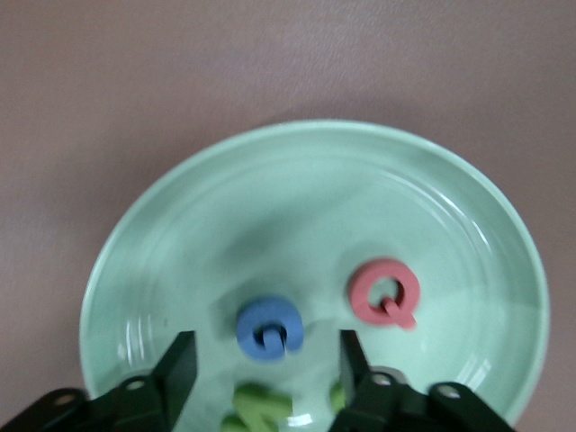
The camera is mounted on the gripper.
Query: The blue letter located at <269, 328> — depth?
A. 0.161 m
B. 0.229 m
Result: A
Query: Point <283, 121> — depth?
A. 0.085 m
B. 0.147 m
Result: B
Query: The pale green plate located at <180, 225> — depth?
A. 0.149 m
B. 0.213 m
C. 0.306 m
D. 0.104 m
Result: A
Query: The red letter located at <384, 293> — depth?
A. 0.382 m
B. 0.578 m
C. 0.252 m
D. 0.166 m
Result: D
